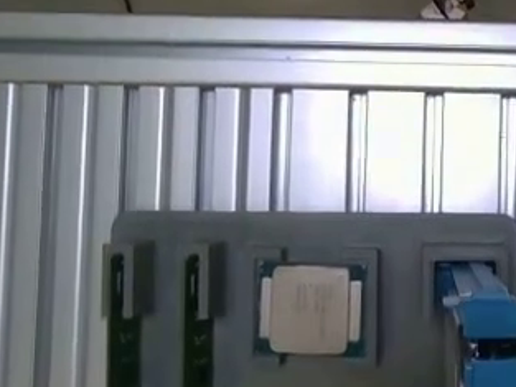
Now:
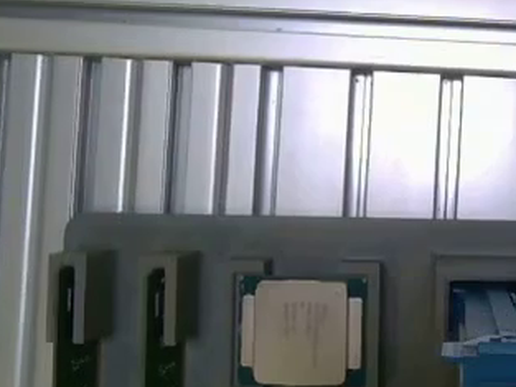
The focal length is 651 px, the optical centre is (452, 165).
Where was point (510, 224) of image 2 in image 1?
[486, 216]
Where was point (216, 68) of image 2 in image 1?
[235, 92]
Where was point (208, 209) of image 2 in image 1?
[232, 207]
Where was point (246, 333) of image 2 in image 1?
[264, 310]
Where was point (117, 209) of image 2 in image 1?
[155, 208]
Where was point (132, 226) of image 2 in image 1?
[169, 221]
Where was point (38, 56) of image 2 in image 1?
[85, 86]
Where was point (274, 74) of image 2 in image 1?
[284, 96]
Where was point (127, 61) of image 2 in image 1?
[160, 88]
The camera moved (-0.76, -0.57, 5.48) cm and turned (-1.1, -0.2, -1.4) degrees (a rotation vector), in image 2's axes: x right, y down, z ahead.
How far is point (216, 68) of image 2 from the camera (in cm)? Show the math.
Same point in image 1: (235, 92)
Lens distortion: small
Corrected for the turn = (235, 92) rotated by (1.1, 0.2, 1.4) degrees = (239, 74)
Disparity in x = 239 - 216 = 23 px
Pixels from centre = 239 - 452 = -213 px
Depth = (focal length * move right - pixels from centre * move ahead) / disparity = (651 * (-0.76) - (-213) * 5.48) / 23 = (-494.76 - (-1167.24)) / 23 = 672.48 / 23 = 29.2 cm
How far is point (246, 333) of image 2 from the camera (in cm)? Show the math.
Same point in image 1: (264, 310)
Lens distortion: small
Corrected for the turn = (264, 310) rotated by (1.1, 0.2, 1.4) degrees = (264, 292)
Disparity in y = 292 - 333 = -41 px
Pixels from centre = 292 - 165 = 127 px
Depth = (focal length * move down - pixels from centre * move ahead) / disparity = (651 * (-0.57) - 127 * 5.48) / (-41) = (-371.07 - 695.96) / (-41) = -1067.03 / (-41) = 26.0 cm
